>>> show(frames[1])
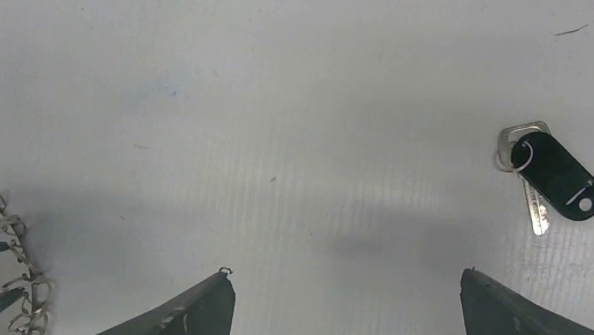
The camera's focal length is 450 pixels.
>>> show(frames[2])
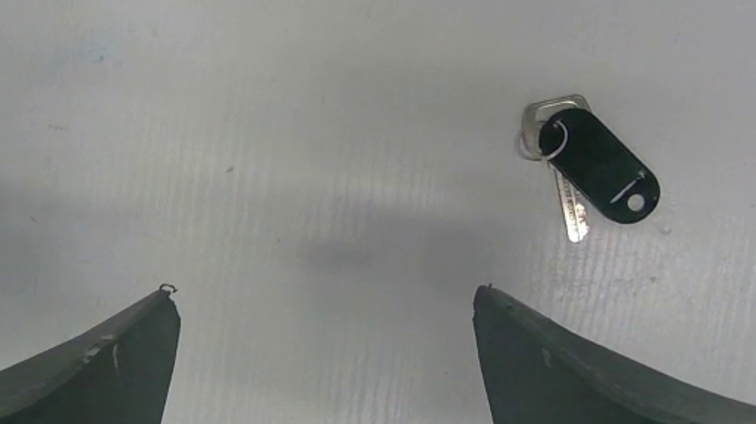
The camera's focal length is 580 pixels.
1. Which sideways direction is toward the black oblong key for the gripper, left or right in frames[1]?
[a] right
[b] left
a
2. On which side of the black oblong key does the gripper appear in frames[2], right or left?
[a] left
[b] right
a
